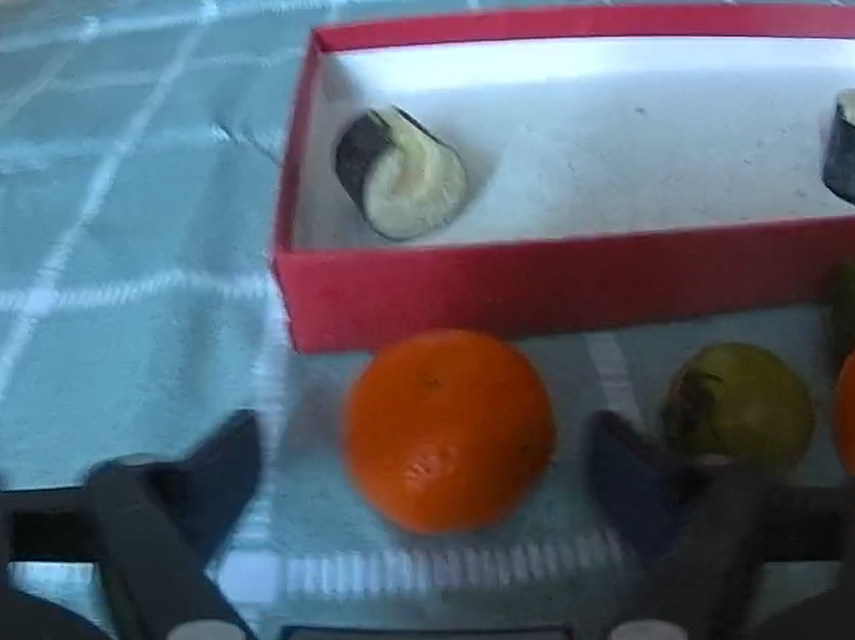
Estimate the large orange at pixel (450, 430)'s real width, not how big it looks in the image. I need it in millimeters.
43 mm
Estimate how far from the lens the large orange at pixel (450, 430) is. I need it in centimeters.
13.8 cm
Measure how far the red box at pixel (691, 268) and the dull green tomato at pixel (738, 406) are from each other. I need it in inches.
2.2 in
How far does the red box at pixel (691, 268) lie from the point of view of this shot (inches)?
7.5 in
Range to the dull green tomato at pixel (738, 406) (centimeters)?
14.2 cm
